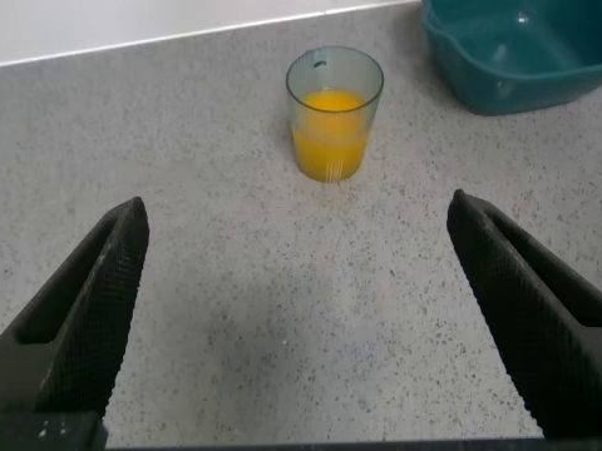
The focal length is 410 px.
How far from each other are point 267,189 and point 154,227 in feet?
0.403

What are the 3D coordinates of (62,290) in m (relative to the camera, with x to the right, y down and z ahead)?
(-0.050, 0.014, 0.081)

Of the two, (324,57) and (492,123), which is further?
(492,123)

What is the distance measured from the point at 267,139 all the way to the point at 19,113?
1.084ft

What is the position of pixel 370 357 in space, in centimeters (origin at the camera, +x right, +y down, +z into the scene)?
(5.7, 10.9, 33.9)

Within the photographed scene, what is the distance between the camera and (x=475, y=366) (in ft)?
1.100

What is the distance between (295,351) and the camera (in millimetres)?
342

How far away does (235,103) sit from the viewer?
49.2 cm

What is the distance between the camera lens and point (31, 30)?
1.696 ft

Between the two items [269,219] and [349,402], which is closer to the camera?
[349,402]

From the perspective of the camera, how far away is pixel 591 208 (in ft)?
1.338

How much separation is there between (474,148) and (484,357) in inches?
8.68

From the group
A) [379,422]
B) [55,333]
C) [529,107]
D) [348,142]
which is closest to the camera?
[55,333]

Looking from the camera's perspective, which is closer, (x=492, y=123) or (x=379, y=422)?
(x=379, y=422)

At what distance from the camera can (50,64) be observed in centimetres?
54.0

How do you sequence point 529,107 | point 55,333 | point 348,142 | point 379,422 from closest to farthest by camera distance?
point 55,333
point 379,422
point 348,142
point 529,107

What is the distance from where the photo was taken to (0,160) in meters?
0.453

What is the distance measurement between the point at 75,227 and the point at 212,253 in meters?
0.153

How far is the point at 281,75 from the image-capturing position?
513mm

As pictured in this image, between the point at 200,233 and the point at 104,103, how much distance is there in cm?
24.3

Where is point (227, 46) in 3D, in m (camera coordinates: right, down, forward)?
(-0.101, -0.245, 0.547)

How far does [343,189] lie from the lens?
42.3 cm

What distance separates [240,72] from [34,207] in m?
0.296
